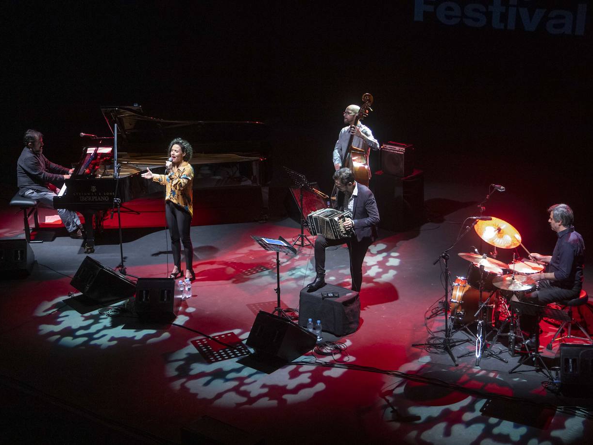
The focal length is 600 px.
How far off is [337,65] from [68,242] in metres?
6.85

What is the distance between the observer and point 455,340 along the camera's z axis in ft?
19.5

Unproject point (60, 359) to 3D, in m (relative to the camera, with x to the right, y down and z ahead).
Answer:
(-2.24, 1.31, 5.72)

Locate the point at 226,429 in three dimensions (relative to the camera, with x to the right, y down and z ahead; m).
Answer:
(-0.46, 1.36, 3.97)

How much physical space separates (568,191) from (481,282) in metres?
5.63

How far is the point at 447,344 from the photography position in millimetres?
5749

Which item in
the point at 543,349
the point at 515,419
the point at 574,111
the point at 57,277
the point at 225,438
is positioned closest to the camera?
the point at 225,438

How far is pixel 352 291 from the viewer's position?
6.24 m

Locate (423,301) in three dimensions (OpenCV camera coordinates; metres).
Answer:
(1.44, 0.89, 6.84)

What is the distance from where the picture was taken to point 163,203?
10664mm

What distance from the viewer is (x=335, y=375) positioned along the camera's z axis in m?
5.37

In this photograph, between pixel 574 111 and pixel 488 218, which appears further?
pixel 574 111

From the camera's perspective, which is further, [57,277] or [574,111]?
[574,111]

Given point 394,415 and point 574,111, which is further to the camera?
point 574,111

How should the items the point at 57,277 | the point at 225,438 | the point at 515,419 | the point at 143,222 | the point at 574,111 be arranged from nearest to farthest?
the point at 225,438 < the point at 515,419 < the point at 57,277 < the point at 143,222 < the point at 574,111

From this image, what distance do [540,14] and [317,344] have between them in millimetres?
8599

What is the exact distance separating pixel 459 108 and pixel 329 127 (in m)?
2.88

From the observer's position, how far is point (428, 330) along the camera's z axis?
244 inches

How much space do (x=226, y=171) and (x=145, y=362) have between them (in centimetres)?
388

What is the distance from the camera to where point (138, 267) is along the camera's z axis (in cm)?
786

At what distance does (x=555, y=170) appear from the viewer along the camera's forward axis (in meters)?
11.8

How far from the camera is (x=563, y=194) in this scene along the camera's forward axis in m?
10.5

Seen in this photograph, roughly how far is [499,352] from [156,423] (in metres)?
3.20
